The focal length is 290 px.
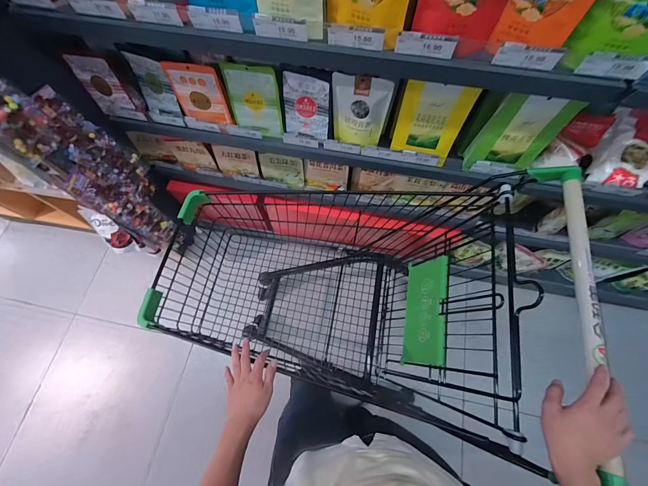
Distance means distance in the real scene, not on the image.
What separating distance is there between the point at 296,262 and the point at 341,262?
0.532ft

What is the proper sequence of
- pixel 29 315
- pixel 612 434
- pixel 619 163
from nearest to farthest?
pixel 612 434, pixel 619 163, pixel 29 315

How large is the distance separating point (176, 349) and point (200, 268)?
63.2cm

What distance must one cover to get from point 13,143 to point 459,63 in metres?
0.944

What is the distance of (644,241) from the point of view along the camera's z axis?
0.925m

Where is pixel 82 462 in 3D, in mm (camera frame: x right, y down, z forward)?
(-940, 853, 1141)

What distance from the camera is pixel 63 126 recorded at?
2.426 feet

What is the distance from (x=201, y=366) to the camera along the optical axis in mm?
1249

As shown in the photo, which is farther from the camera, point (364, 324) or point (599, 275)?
point (599, 275)

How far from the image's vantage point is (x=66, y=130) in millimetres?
749

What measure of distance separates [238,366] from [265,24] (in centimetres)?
63.2

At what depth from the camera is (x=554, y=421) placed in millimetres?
403

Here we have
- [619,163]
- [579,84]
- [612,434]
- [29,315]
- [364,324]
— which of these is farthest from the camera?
[29,315]

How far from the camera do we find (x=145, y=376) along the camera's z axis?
123.9 centimetres

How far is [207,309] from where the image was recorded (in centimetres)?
89.3

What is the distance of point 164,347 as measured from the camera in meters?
1.263

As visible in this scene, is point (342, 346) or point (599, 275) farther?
point (599, 275)

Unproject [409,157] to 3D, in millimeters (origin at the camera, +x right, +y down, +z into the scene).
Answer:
(226, -225, 776)

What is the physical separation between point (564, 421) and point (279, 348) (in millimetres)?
684

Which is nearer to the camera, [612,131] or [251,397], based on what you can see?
[251,397]

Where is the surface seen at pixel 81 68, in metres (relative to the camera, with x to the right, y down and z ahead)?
(-0.608, -0.438, 0.735)

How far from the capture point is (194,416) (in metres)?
1.207

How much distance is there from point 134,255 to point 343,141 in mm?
1219
